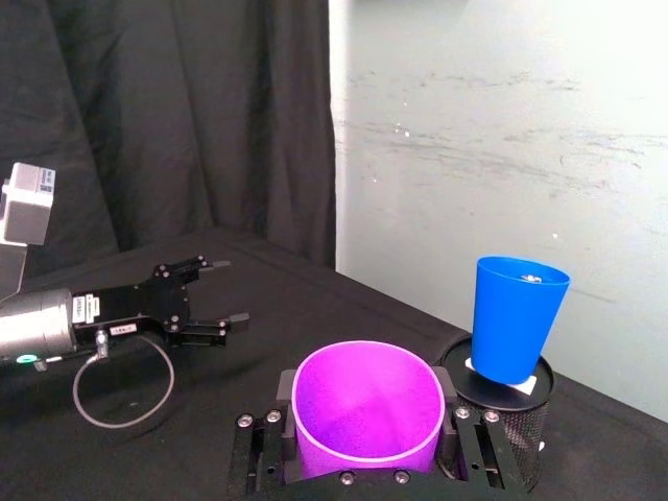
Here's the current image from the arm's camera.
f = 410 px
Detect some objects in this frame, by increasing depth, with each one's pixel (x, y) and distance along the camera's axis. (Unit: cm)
blue cup: [518, 302]; 27.3 cm
black mesh container: [523, 414]; 28.4 cm

